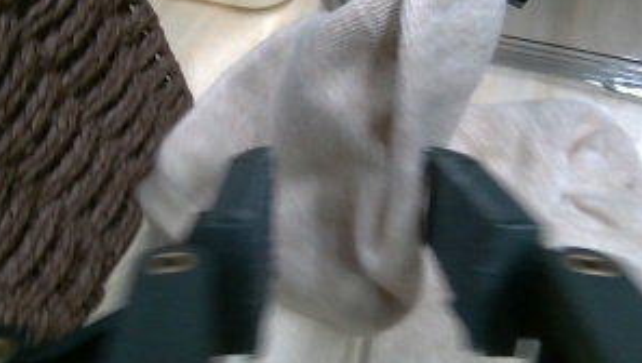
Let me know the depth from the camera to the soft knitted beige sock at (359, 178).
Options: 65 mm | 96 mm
96 mm
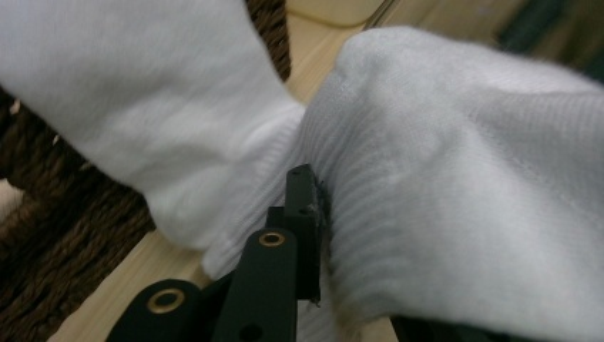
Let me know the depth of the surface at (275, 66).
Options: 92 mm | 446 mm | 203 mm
203 mm
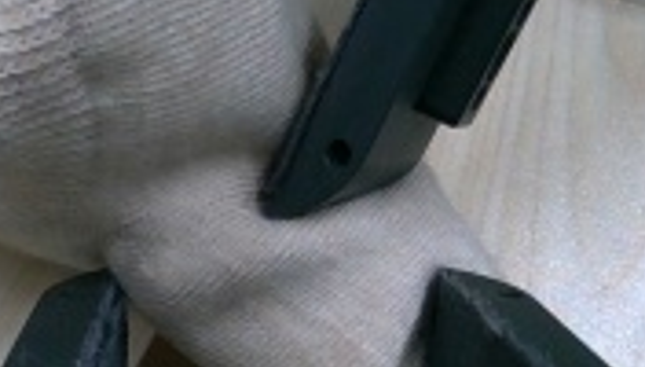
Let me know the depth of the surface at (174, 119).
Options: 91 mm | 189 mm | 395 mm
91 mm
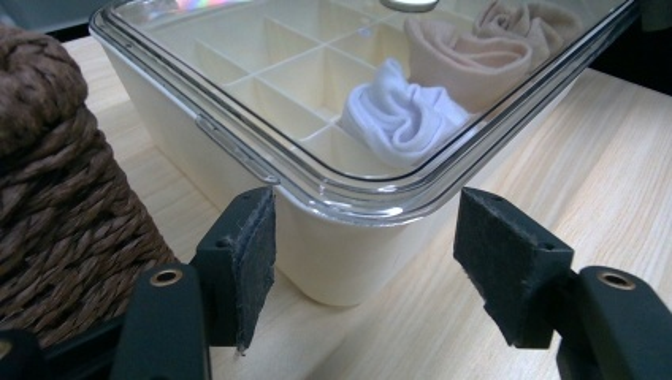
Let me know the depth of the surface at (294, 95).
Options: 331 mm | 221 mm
221 mm
